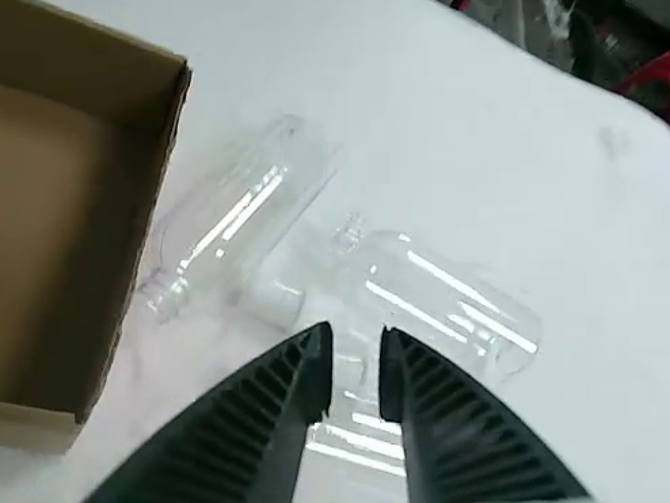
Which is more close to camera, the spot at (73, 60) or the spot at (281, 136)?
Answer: spot at (73, 60)
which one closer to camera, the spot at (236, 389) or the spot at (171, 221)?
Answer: spot at (236, 389)
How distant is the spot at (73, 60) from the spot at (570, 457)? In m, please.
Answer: 0.289
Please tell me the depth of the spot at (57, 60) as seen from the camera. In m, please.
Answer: 0.259
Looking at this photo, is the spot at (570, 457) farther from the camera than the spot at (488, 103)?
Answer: No.
